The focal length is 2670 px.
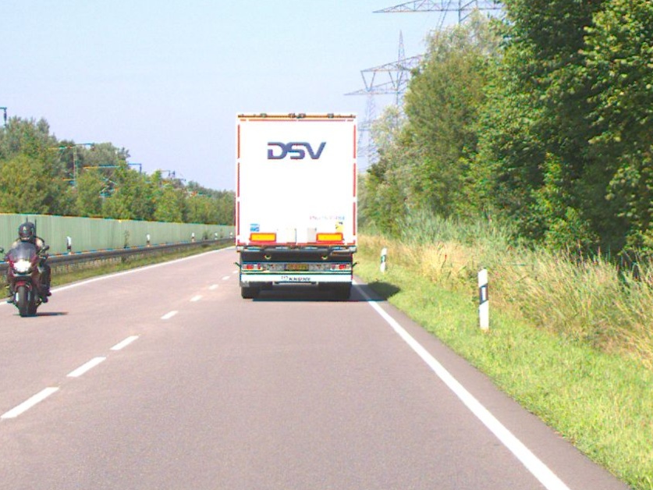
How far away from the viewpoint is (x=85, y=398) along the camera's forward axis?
2410 cm

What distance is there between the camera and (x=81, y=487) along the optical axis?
15752 millimetres

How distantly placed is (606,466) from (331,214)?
38.2m

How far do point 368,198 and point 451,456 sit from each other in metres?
37.7

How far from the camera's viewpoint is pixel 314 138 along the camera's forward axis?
55.6m

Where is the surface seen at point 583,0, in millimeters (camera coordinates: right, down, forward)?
(4322, -4073, 44912)

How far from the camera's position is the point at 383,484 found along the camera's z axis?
52.8 feet

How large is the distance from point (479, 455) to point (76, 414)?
4696 millimetres

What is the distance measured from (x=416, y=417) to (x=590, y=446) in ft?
9.74

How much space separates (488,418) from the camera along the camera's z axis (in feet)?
71.1

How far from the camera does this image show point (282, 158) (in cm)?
5555

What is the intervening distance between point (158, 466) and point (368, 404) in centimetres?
641

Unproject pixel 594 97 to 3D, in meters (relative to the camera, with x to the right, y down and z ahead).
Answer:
(4.65, -2.56, 46.51)

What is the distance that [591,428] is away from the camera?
19.6 metres

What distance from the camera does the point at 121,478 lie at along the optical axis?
1636cm

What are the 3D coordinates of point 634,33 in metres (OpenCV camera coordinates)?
(4.85, -3.30, 42.11)

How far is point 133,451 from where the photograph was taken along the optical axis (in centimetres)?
1831

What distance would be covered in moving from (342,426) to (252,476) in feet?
14.0
